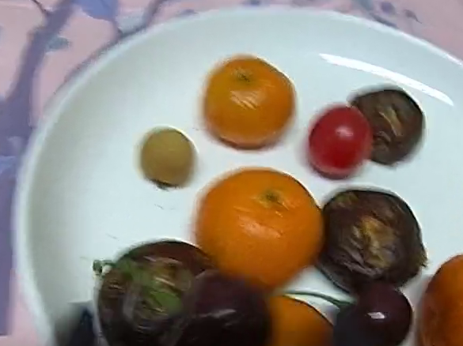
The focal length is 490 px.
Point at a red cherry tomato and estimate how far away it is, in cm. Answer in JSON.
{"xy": [339, 141], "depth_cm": 20.4}
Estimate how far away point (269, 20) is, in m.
0.257
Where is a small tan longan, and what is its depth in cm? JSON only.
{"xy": [166, 156], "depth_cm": 19.7}
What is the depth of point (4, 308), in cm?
17.0
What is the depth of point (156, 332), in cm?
14.0
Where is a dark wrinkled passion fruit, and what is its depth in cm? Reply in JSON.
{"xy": [141, 298], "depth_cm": 14.4}
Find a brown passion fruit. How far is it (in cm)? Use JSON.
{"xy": [388, 125], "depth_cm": 21.8}
